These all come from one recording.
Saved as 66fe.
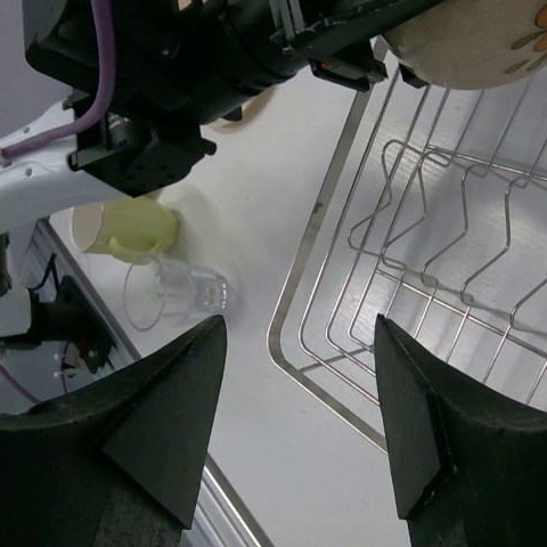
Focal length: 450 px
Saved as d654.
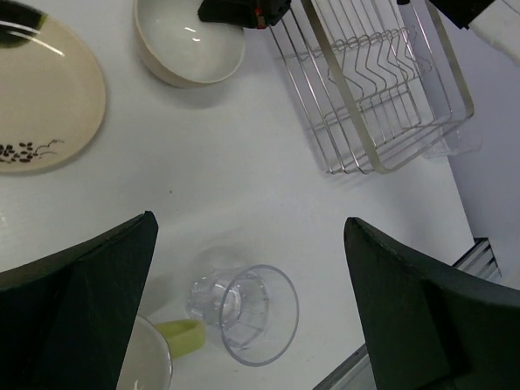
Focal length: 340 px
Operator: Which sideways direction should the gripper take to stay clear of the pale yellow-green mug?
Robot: Right
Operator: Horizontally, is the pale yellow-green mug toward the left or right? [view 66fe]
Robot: Left
